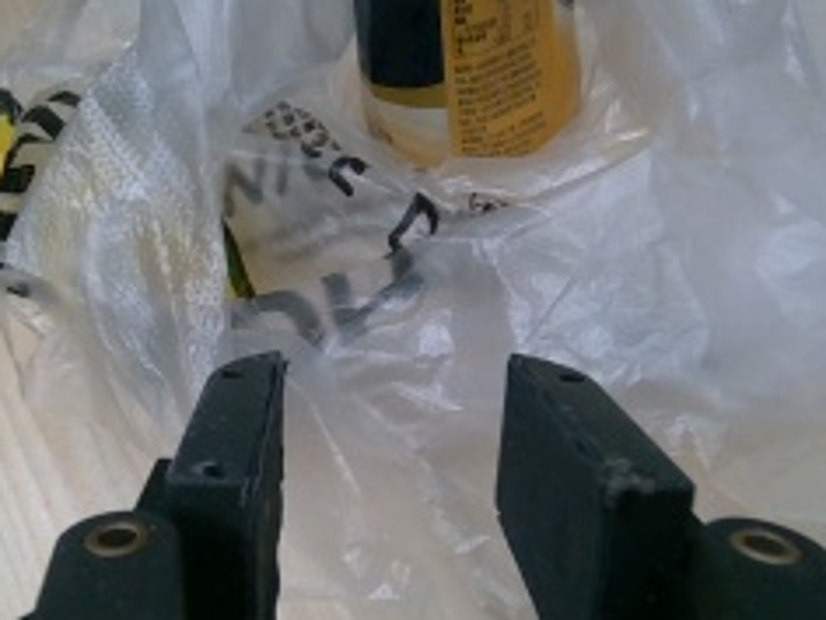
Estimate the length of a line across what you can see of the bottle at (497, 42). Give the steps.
Physical span ≈ 5.4 cm
Edge pixels: (363, 54), (575, 36)
Span in the image = sqrt((575 - 363)^2 + (54 - 36)^2) = 213 px
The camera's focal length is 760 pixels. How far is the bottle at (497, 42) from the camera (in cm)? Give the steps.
Distance from the camera = focal length * physical span / span in the image = 760 * 5.4 / 213 = 19.3 cm
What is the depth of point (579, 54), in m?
0.199
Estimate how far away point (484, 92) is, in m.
0.192
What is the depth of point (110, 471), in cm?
19.3
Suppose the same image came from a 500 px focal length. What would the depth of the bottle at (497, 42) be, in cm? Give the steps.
Distance from the camera = focal length * physical span / span in the image = 500 * 5.4 / 213 = 12.7 cm
